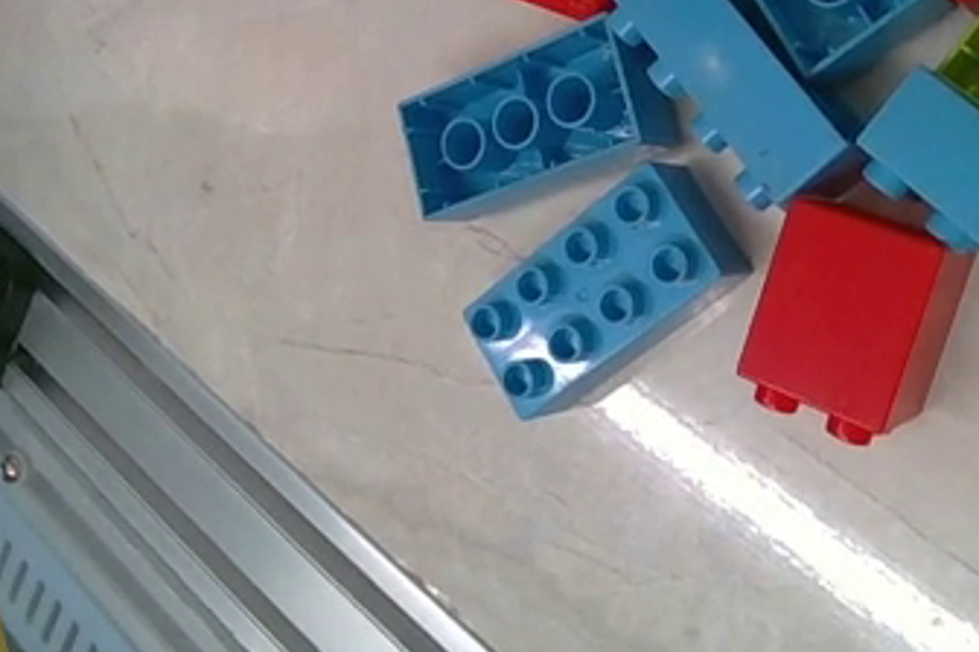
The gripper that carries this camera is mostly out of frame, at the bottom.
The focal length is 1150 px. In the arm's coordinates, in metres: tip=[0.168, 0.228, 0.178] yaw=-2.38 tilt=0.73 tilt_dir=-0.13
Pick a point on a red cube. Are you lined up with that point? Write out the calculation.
Red cube: at (855, 315)
Where the gripper would land, going straight down: (963, 416)
Gap right in the image ≈ -0.013 m
Gap up in the image ≈ 0.022 m
Image right, in the arm's axes = (cos(yaw), sin(yaw)) = (cos(-2.38), sin(-2.38)) = (-0.724, -0.690)
Image up, in the arm's axes = (-sin(yaw), cos(yaw)) = (0.690, -0.724)
Move = gap right · image right + gap up · image up = -0.013 · (-0.724, -0.690) + 0.022 · (0.690, -0.724) = (0.025, -0.007) m
Target = tip + move = (0.168, 0.228) + (0.025, -0.007) = (0.193, 0.221) m
Length of the move = √(0.025² + (-0.007)²) = 0.026 m
Lined up (within 0.02 m)? 0.026 ≥ 0.02, so no
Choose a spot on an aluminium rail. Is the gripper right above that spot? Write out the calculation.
Aluminium rail: at (214, 481)
Where the gripper would land, going straight down: (963, 416)
Gap right in the image ≈ -0.224 m
Gap up in the image ≈ -0.029 m
Image right, in the arm's axes = (cos(yaw), sin(yaw)) = (cos(-2.38), sin(-2.38)) = (-0.724, -0.690)
Image up, in the arm's axes = (-sin(yaw), cos(yaw)) = (0.690, -0.724)
Move = gap right · image right + gap up · image up = -0.224 · (-0.724, -0.690) + (-0.029) · (0.690, -0.724) = (0.142, 0.176) m
Target = tip + move = (0.168, 0.228) + (0.142, 0.176) = (0.310, 0.404) m
Length of the move = √(0.142² + 0.176²) = 0.226 m
Lined up (within 0.02 m)? 0.226 ≥ 0.02, so no
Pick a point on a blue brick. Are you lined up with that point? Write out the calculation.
Blue brick: at (607, 286)
Where the gripper would land, going straight down: (963, 416)
Gap right in the image ≈ -0.072 m
Gap up in the image ≈ 0.029 m
Image right, in the arm's axes = (cos(yaw), sin(yaw)) = (cos(-2.38), sin(-2.38)) = (-0.724, -0.690)
Image up, in the arm's axes = (-sin(yaw), cos(yaw)) = (0.690, -0.724)
Move = gap right · image right + gap up · image up = -0.072 · (-0.724, -0.690) + 0.029 · (0.690, -0.724) = (0.072, 0.029) m
Target = tip + move = (0.168, 0.228) + (0.072, 0.029) = (0.240, 0.257) m
Length of the move = √(0.072² + 0.029²) = 0.078 m
Lined up (within 0.02 m)? 0.078 ≥ 0.02, so no
